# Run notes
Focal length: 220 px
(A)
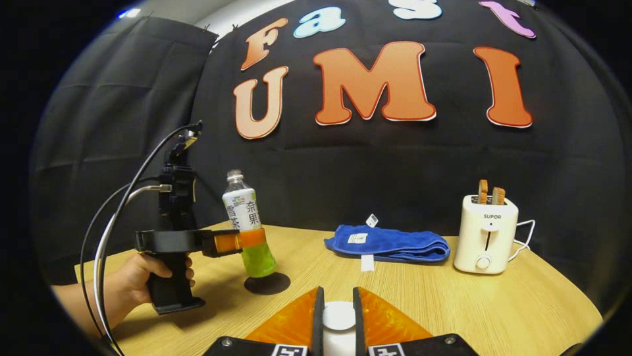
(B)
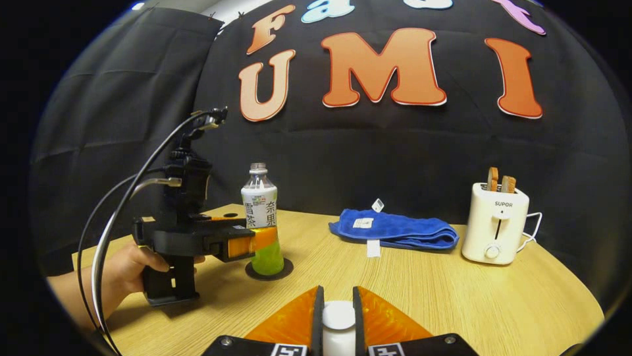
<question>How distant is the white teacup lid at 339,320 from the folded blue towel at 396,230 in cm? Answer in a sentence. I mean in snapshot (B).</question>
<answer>As the crow flies, the folded blue towel at 396,230 to the white teacup lid at 339,320 is 39.9 cm.</answer>
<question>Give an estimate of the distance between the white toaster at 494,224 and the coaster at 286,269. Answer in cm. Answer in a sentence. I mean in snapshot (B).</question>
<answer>The direct distance between the white toaster at 494,224 and the coaster at 286,269 works out to 39.6 cm.</answer>
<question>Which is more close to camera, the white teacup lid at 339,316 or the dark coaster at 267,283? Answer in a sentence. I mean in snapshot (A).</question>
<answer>Of the white teacup lid at 339,316 and the dark coaster at 267,283, the lower depth value goes to the white teacup lid.</answer>
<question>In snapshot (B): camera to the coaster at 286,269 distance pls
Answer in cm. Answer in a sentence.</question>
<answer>The depth of the coaster at 286,269 is 35.3 cm.</answer>
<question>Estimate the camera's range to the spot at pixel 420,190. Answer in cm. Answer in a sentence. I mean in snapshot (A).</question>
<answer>The distance between the lens and the spot at pixel 420,190 is 53.2 cm.</answer>
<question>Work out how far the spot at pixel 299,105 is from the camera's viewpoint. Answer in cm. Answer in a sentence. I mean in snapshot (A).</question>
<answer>The z-distance from the camera to the spot at pixel 299,105 is 68.8 cm.</answer>
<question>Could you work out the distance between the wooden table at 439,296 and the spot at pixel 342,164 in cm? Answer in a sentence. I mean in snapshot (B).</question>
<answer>The wooden table at 439,296 and the spot at pixel 342,164 sit about 48.7 cm from each other.</answer>
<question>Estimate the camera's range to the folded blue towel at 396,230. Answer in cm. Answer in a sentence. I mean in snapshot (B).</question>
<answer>The folded blue towel at 396,230 is at a depth of 45.4 cm.</answer>
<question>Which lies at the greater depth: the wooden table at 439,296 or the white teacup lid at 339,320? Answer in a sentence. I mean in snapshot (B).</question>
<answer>Seen from the camera, of the wooden table at 439,296 and the white teacup lid at 339,320 the further one is the wooden table.</answer>
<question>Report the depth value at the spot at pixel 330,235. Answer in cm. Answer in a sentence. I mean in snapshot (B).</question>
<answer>By my estimate, the spot at pixel 330,235 is 52.2 cm from the camera.</answer>
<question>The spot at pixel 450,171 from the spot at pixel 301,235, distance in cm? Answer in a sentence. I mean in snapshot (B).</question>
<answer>The actual distance between the spot at pixel 450,171 and the spot at pixel 301,235 is close to 44.2 cm.</answer>
